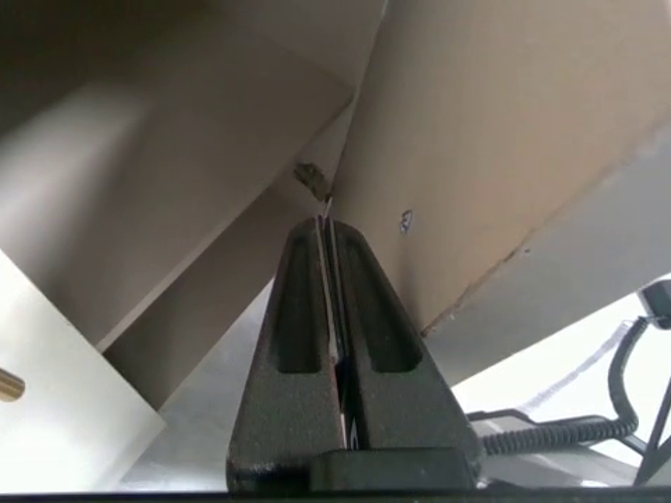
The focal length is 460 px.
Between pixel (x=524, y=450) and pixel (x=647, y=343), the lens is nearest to pixel (x=524, y=450).
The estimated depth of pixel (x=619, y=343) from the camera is 73.2 centimetres.
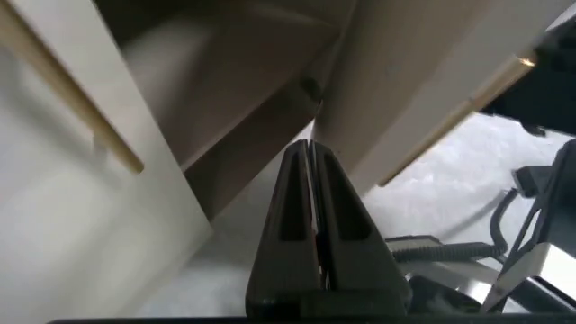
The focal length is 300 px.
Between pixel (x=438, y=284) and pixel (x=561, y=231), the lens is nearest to pixel (x=561, y=231).
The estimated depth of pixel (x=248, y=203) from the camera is 69.7 centimetres.
